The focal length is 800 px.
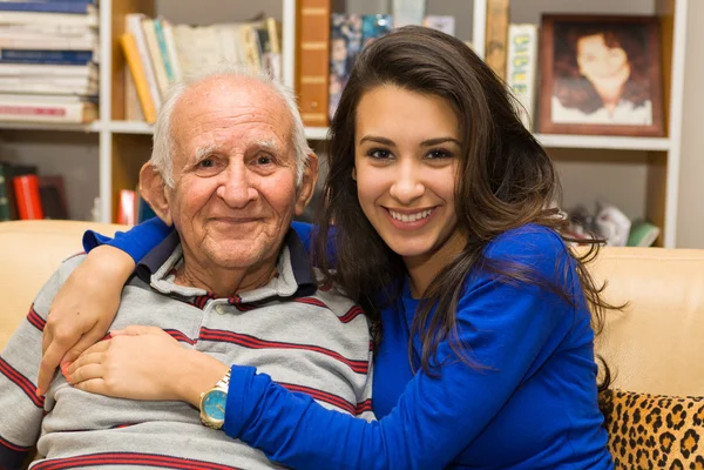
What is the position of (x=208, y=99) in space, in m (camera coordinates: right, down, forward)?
(-0.26, -0.25, 1.46)

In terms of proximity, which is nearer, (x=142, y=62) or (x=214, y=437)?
(x=214, y=437)

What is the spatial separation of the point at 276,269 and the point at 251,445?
15.4 inches

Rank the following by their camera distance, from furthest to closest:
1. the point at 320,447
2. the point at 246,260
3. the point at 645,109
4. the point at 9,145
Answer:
the point at 9,145, the point at 645,109, the point at 246,260, the point at 320,447

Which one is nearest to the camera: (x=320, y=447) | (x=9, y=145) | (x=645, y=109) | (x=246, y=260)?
(x=320, y=447)

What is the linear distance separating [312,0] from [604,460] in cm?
157

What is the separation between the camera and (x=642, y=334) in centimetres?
157

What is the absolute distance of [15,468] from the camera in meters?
1.53

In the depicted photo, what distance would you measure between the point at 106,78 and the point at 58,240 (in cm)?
81

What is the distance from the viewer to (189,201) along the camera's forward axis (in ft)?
4.77

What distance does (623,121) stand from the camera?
2295 mm

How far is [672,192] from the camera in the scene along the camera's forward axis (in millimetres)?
2234

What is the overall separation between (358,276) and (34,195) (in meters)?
1.58

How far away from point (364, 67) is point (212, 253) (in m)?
0.43

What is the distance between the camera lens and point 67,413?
1361 mm

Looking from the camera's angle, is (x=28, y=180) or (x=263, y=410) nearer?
(x=263, y=410)

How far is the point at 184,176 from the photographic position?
57.6 inches

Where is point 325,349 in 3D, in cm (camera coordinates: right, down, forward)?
(-5, 21, 145)

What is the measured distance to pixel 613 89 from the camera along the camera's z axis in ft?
7.57

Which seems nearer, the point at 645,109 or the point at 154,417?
the point at 154,417

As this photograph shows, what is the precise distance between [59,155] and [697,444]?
2.39m

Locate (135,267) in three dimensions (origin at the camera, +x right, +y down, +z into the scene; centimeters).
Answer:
(-40, 6, 147)

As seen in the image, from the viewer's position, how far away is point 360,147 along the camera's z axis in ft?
4.52
